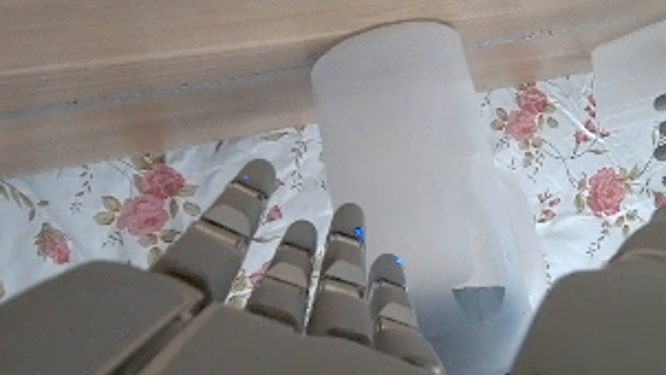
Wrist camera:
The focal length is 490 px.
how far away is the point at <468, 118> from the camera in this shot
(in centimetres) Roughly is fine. About 39 cm
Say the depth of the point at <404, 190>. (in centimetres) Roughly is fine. About 37 cm
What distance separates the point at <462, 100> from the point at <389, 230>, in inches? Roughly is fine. About 5 in
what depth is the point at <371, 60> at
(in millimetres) About 385 mm
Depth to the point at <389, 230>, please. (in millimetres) About 374 mm
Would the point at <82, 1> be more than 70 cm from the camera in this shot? No
